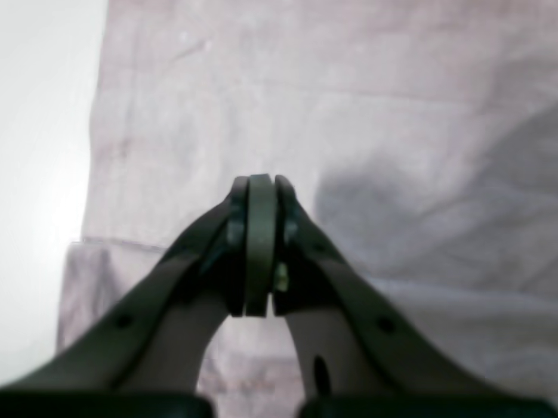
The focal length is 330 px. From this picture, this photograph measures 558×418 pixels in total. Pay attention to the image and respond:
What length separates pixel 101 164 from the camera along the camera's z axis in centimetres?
19.1

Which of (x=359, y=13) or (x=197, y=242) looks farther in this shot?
(x=359, y=13)

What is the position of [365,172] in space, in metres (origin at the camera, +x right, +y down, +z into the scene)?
(0.050, -0.021, 0.192)

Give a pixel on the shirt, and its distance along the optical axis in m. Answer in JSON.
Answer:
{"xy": [209, 145], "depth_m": 0.193}

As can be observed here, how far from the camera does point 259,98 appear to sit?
0.629ft

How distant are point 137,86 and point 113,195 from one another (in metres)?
0.068

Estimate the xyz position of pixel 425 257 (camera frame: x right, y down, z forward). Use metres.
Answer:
(0.084, 0.028, 0.190)

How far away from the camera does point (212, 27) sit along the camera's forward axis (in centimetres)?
19.1

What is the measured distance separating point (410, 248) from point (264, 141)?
10.6 cm

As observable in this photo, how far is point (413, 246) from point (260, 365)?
113mm

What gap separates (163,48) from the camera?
19.1 cm

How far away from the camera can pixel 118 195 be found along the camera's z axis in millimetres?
193

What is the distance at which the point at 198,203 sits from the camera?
0.195 metres

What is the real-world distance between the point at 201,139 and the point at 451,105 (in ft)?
0.481

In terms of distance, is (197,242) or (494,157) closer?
(197,242)

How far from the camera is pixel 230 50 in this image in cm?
19.2

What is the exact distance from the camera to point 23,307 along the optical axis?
192 mm
